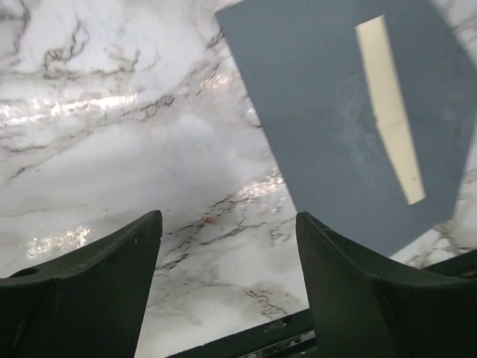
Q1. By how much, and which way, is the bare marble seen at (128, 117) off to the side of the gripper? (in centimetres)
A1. 5.9 centimetres to the left, more or less.

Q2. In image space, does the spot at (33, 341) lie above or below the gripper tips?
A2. In the photo, the spot at (33, 341) is below the gripper tips.

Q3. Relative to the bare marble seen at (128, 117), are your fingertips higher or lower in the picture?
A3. The fingertips are lower in the picture.

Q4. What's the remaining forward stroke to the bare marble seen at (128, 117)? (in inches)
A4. 2.3 inches.

